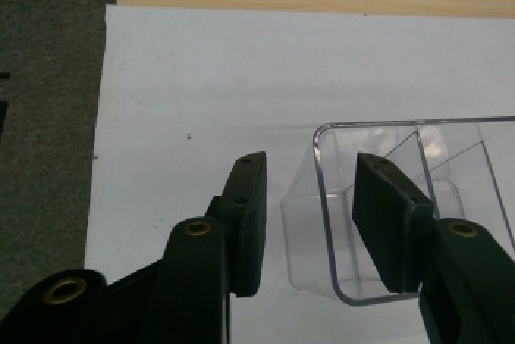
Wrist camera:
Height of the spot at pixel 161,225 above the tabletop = 0 mm
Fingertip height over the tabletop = 101 mm
